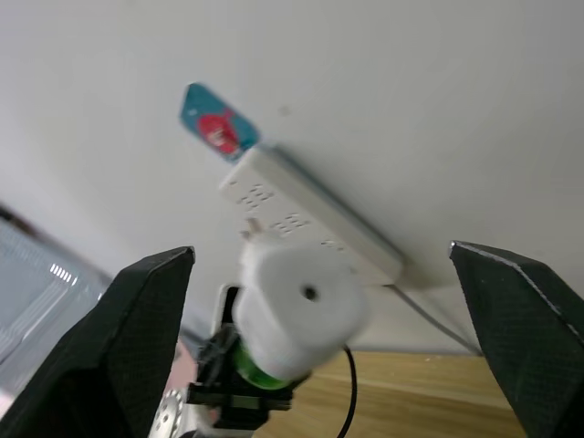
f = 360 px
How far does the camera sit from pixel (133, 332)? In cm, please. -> 6.5 cm
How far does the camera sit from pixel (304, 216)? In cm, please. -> 34.4 cm
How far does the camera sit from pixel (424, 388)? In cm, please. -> 45.9 cm
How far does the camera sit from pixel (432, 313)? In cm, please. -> 41.9 cm
